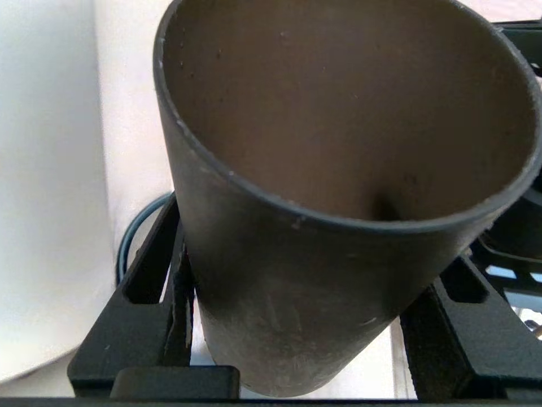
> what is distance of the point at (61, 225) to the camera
146 millimetres
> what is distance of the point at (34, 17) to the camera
100 millimetres
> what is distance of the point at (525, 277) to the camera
377 millimetres
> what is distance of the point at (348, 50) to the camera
131 millimetres
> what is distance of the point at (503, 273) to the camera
377 millimetres
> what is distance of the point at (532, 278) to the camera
377 millimetres
